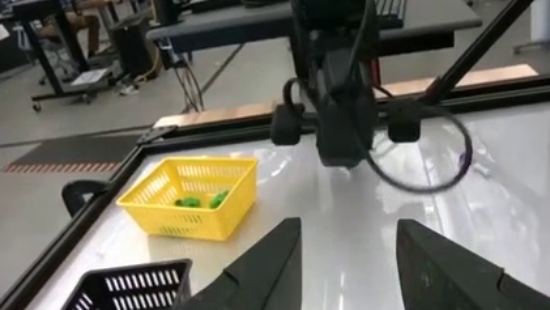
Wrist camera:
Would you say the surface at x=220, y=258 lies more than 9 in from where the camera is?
yes
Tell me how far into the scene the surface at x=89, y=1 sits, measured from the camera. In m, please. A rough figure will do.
4.27 m
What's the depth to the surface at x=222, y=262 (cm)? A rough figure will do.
48 cm
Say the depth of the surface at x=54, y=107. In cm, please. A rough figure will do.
433 cm
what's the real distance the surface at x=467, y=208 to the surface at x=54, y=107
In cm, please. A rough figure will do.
456 cm
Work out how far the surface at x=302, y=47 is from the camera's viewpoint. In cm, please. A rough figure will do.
43 cm
